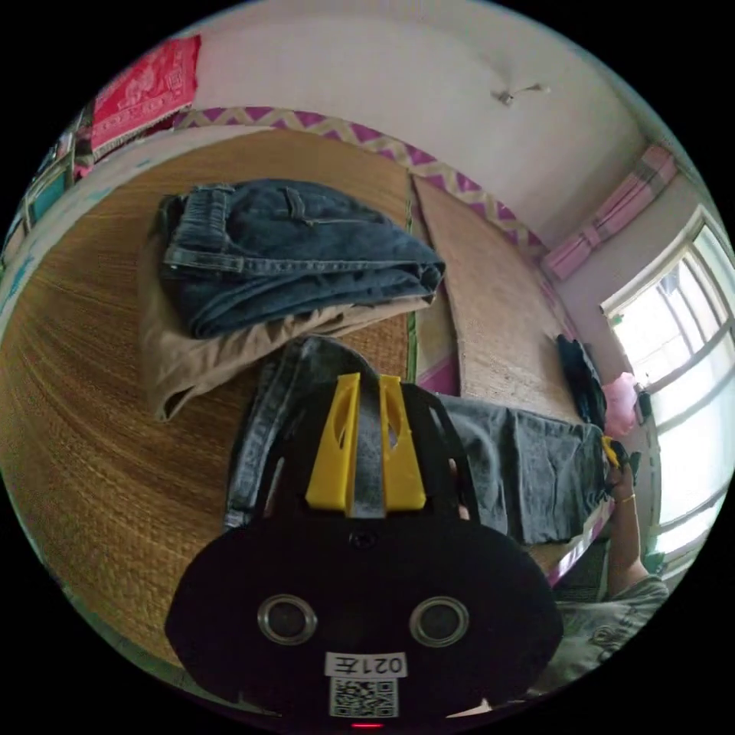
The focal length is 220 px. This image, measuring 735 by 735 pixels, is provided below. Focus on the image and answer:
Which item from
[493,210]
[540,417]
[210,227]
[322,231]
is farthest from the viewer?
[493,210]

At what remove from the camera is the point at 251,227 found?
0.581 feet

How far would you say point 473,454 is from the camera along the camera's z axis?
28.5 cm

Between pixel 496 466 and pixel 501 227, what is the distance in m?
1.930

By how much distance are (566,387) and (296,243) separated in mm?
894

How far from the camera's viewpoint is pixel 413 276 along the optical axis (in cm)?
31.1

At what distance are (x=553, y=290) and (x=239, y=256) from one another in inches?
79.64

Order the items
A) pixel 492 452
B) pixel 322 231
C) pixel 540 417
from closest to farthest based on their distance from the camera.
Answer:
pixel 322 231
pixel 492 452
pixel 540 417

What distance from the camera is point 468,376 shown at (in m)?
0.363

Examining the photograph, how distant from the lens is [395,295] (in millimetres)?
306

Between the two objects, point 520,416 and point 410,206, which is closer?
point 520,416

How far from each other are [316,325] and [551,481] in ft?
1.859

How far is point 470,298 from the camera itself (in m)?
0.498

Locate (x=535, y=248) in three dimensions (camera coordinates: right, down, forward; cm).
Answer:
(146.6, -112.0, 142.8)

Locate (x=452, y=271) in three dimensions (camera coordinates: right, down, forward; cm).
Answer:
(21.5, -27.2, 52.3)

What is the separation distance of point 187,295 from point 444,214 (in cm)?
104.4

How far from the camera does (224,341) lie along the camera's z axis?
0.170 m

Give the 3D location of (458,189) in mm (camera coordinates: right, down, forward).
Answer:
(636, -1351, 1181)

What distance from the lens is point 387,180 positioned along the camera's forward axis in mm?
722

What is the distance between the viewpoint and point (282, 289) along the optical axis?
0.658 feet

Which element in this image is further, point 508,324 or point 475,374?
point 508,324

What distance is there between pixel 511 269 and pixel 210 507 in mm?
1289

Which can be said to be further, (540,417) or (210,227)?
(540,417)
